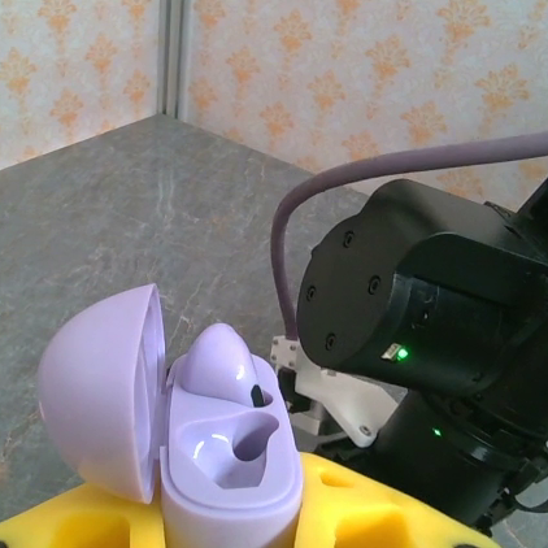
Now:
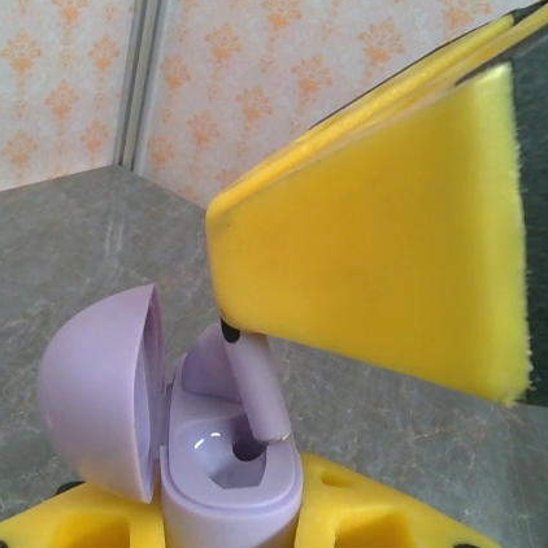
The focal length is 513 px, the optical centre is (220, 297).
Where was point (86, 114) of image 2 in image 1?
[126, 66]
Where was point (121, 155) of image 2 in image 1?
[164, 103]
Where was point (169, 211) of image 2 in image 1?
[215, 153]
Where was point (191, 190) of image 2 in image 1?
[236, 131]
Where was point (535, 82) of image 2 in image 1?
moved
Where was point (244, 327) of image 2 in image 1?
moved
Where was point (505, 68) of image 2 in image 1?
moved
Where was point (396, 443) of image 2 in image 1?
hidden
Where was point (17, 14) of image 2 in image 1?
out of view
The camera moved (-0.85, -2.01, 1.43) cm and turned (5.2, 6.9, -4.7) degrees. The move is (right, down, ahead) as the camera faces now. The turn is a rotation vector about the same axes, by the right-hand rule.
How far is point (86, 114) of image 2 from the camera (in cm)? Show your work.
Same point in image 1: (126, 66)
Lens distortion: small
Corrected for the turn = (126, 66) rotated by (-5.2, -6.9, 4.7) degrees = (83, 105)
Disparity in y = 105 - 114 = -9 px, too small to triangulate
Depth: about 76.5 cm
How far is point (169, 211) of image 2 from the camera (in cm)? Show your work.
Same point in image 1: (215, 153)
Lens distortion: small
Corrected for the turn = (215, 153) rotated by (-5.2, -6.9, 4.7) degrees = (163, 199)
Disparity in y = 199 - 211 = -12 px
Pixels from centre = 199 - 297 = -98 px
Depth = (focal length * move down - pixels from centre * move ahead) / disparity = (513 * (-2.01) - (-98) * 1.43) / (-12) = (-1031.13 - (-140.14)) / (-12) = -890.99 / (-12) = 74.2 cm
